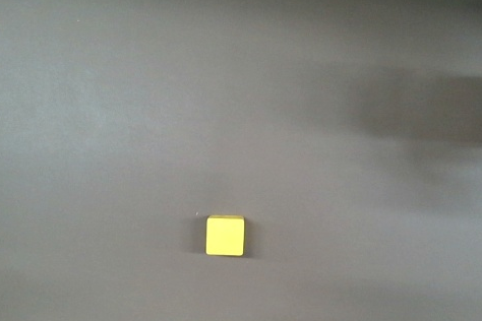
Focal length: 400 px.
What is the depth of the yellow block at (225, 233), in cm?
54.4
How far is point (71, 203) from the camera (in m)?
0.577
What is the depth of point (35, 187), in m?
0.575
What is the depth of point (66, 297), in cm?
59.0
